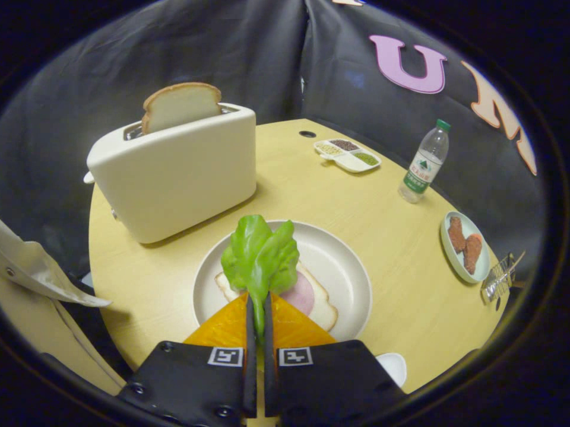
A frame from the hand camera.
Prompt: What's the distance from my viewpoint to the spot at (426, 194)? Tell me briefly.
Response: Maybe 0.414 m.

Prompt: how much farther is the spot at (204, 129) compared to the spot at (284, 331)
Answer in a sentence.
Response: My estimate is 0.093 m.

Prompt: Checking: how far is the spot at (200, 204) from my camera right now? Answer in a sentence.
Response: The depth is 0.250 m.

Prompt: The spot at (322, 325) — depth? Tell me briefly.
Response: 0.172 m, roughly.

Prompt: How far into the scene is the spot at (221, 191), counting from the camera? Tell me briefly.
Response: Around 0.262 m.

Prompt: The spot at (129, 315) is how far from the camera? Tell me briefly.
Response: 0.160 m from the camera.

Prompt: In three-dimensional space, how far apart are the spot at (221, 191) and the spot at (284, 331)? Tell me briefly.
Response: Roughly 0.226 m.

